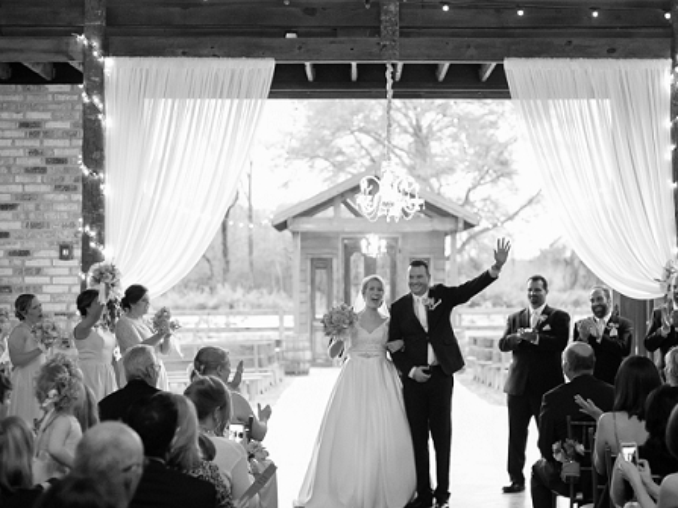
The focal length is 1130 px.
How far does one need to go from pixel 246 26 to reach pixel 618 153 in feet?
11.2

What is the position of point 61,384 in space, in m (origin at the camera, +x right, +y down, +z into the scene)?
(-1.18, 0.55, 4.86)

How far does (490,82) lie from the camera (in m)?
11.3

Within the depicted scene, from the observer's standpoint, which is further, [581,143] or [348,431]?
[581,143]

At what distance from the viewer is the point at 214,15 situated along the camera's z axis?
974 centimetres

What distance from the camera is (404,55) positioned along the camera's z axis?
952cm

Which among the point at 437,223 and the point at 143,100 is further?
the point at 437,223

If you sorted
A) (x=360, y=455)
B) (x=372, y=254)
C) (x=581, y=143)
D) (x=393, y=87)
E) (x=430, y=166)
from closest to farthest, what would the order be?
(x=360, y=455) → (x=581, y=143) → (x=393, y=87) → (x=372, y=254) → (x=430, y=166)

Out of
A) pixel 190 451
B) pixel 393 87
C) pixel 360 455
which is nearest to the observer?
pixel 190 451

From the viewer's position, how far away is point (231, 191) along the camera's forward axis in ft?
31.1

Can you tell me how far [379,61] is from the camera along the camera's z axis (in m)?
9.58

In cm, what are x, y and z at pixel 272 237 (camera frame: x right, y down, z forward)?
(-200, -50, 3399)

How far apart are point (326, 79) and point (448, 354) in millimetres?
4224

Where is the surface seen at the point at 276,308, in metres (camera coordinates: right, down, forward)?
(-1.64, 1.44, 30.06)

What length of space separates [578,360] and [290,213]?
1472 cm

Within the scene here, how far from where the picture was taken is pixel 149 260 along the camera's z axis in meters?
9.41

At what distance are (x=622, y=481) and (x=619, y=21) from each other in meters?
5.97

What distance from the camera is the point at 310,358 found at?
22.1 metres

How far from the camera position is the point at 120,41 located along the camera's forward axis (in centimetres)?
958

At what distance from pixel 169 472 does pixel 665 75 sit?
7.03m

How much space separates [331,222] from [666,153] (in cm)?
1202

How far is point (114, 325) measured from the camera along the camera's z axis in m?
8.64

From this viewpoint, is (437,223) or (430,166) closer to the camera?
(437,223)
